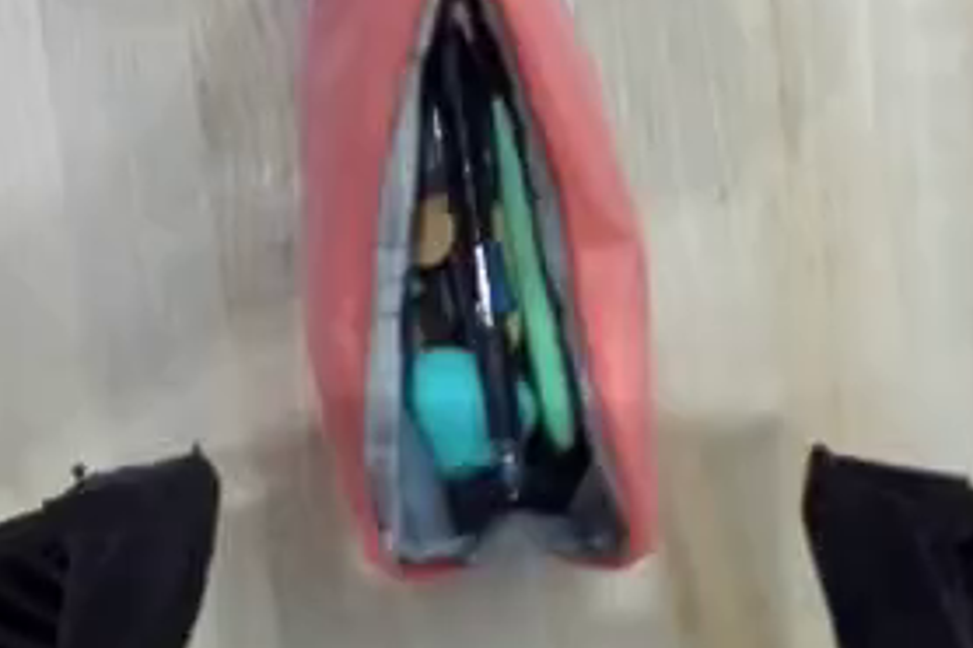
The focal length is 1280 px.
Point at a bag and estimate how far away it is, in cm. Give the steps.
Location: (470, 218)
Opposite edges: (304, 188), (622, 176)
Span in pixels = √((622 − 304)² + (188 − 176)²) = 318 px
Real span ≈ 8.8 cm
Distance = focal length × real span / span in pixels = 1280 × 8.8 / 318 = 35.4 cm
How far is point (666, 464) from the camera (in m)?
0.437
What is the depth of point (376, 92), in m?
0.340
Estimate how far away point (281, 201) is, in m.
0.421
